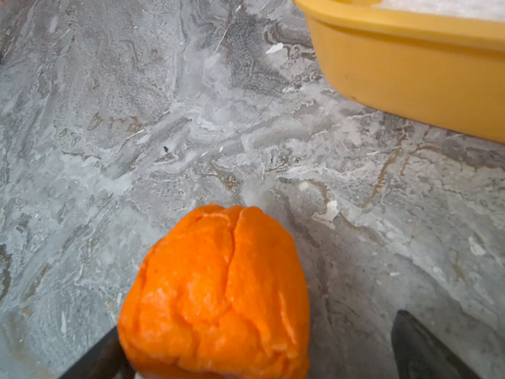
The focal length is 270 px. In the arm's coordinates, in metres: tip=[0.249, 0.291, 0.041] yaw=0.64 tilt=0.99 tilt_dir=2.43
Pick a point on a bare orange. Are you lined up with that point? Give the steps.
Bare orange: pixel (217, 308)
Going straight down, the gripper lands at: (271, 327)
Error right in the image ≈ -0.005 m
Error up in the image ≈ 0.005 m
Image right, in the arm's axes = (cos(yaw), sin(yaw)) = (cos(0.64), sin(0.64)) = (0.802, 0.597)
Image up, in the arm's axes = (-sin(yaw), cos(yaw)) = (-0.597, 0.802)
Move = error right × image right + error up × image up = -0.005 × (0.802, 0.597) + 0.005 × (-0.597, 0.802) = (-0.007, 0.001) m
New position = tip + move = (0.249, 0.291) + (-0.007, 0.001) = (0.242, 0.292) m
Length of the move = √((-0.007)² + 0.001²) = 0.007 m
Lined up (within 0.02 m)? 0.007 < 0.02, so yes
